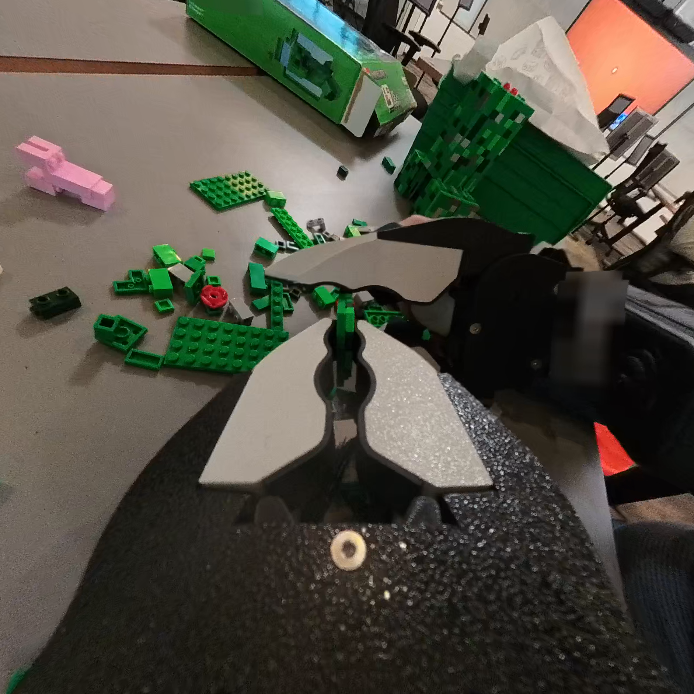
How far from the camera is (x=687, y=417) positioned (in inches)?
2.97

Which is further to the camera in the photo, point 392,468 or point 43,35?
point 43,35

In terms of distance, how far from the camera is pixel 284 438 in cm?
7.3

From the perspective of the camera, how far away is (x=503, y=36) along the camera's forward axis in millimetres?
4868

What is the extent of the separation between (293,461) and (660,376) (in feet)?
0.340

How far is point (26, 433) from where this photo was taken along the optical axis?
0.119 meters

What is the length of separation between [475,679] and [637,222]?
5.551m

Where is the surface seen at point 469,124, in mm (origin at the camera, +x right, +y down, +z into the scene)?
(128, -235, 313)

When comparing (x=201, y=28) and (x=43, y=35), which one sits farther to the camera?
(x=201, y=28)

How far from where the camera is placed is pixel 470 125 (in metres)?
0.314

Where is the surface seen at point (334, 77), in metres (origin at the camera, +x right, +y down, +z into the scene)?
(-0.019, -0.370, 0.404)

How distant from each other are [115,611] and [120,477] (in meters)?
0.104

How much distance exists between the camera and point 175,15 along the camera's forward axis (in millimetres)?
404

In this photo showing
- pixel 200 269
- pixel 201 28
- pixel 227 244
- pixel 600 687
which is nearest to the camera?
pixel 600 687

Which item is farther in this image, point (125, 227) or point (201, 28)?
point (201, 28)

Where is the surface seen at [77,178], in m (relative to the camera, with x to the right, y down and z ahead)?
(-0.163, -0.102, 0.176)

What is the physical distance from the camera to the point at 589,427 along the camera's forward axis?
0.994ft

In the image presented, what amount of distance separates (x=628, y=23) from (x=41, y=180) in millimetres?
6498

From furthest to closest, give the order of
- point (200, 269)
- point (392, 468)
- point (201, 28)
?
point (201, 28) → point (200, 269) → point (392, 468)

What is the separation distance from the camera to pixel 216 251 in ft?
0.702

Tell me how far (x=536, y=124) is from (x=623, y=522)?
451 mm

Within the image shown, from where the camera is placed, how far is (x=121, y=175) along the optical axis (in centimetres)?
21.2

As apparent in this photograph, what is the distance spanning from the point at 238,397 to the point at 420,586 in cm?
6.2
